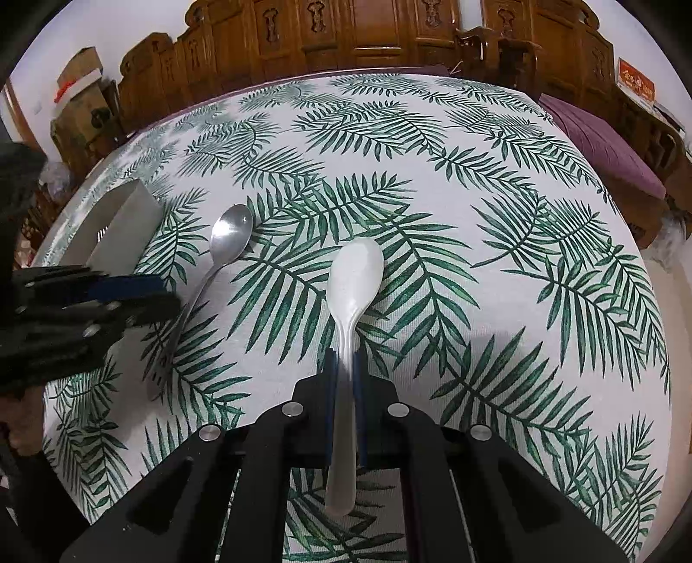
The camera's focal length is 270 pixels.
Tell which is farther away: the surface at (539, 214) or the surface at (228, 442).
The surface at (539, 214)
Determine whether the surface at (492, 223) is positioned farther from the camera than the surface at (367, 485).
Yep
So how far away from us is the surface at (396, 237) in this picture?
181 mm
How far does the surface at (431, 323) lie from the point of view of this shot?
146 mm
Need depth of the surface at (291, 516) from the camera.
101 mm
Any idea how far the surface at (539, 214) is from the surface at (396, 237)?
134 mm
